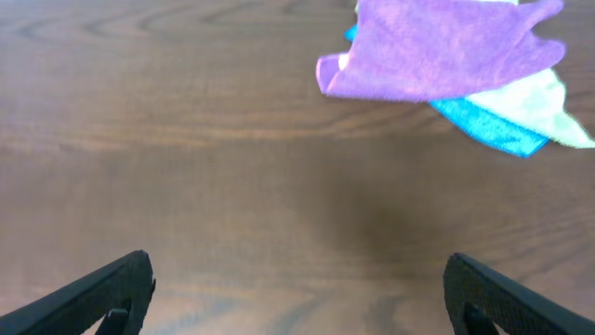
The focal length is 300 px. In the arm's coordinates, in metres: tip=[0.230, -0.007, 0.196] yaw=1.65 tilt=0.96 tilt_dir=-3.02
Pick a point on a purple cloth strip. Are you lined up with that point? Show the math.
Purple cloth strip: pixel (441, 49)
Where the gripper would land, going straight down: (310, 320)
Gap right in the image: about 0.182 m
Gap up in the image: about 0.318 m
Image right, in the arm's axes = (cos(yaw), sin(yaw)) = (cos(1.65), sin(1.65)) = (-0.079, 0.997)
Image up, in the arm's axes = (-sin(yaw), cos(yaw)) = (-0.997, -0.079)
Move = gap right * image right + gap up * image up = 0.182 * (-0.079, 0.997) + 0.318 * (-0.997, -0.079) = (-0.331, 0.156) m
Target = tip + move = (0.230, -0.007) + (-0.331, 0.156) = (-0.101, 0.149) m
Distance to move = sqrt((-0.331)^2 + 0.156^2) = 0.366 m
Lined up (within 0.02 m)? 0.366 >= 0.02, so no
